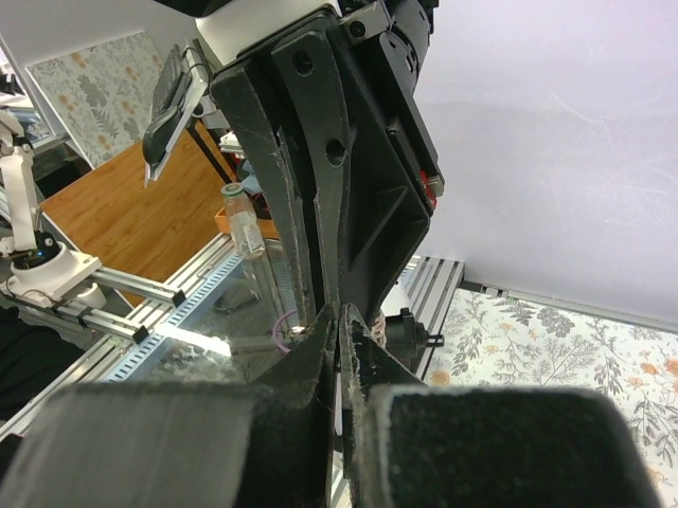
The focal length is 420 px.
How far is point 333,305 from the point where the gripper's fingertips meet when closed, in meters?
0.005

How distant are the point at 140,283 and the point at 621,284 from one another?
936 millimetres

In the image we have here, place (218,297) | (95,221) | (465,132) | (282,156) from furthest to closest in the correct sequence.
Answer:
(95,221) > (218,297) > (465,132) > (282,156)

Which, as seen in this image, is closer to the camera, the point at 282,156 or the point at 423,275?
the point at 282,156

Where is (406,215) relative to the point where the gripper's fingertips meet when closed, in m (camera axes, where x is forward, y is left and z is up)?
(0.042, -0.030, 0.039)

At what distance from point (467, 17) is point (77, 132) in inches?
77.96

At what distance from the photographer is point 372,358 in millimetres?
93

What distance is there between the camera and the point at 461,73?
2.104ft

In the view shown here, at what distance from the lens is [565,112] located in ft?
1.99

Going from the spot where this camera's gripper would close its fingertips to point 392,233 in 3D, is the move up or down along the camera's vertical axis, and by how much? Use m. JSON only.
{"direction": "up", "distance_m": 0.030}

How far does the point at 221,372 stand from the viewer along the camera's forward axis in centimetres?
71.0

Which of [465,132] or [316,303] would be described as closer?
[316,303]

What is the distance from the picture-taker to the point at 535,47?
57.5 centimetres

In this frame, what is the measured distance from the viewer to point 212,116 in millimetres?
819

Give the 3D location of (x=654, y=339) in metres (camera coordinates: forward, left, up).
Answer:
(0.657, -0.499, -0.129)

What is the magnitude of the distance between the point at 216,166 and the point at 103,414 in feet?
6.04

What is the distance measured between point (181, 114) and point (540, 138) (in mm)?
557

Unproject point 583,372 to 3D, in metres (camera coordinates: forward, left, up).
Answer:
(0.625, -0.366, -0.172)

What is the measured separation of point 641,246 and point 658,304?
0.13 metres

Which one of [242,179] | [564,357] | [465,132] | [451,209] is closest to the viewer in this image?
[564,357]

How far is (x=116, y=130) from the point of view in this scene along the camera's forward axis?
6.898 feet

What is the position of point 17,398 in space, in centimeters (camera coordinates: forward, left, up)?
(83.7, 66.4, -28.5)

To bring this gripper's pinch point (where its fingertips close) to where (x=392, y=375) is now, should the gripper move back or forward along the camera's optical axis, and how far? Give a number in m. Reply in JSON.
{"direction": "back", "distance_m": 0.066}

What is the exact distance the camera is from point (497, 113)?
0.65 meters

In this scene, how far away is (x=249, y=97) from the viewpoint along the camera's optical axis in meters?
0.15

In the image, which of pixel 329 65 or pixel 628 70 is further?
pixel 628 70

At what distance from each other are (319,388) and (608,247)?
0.77 meters
